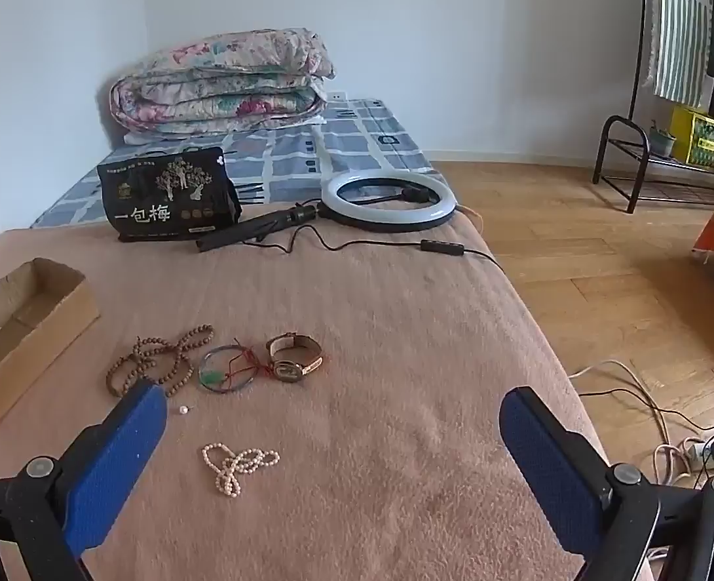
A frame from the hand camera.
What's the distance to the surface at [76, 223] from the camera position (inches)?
28.8in
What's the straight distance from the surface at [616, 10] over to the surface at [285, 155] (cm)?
191.9cm
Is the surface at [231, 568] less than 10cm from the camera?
No
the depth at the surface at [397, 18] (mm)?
1425mm
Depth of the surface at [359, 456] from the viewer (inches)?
13.8in
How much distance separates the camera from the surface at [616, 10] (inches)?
54.1in
